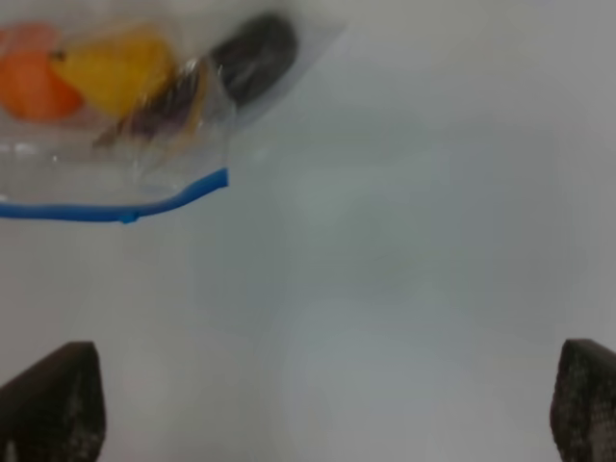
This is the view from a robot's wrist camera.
Input: How far is it, along the gripper's heading, from the fingertips to the blue strip in metres? No need to be exact. Digits only.
Output: 0.31
Input: How much lateral travel brings the tool tip in line with the blue strip in metres? No need to be exact. Digits only. Positive means right.
Output: -0.14
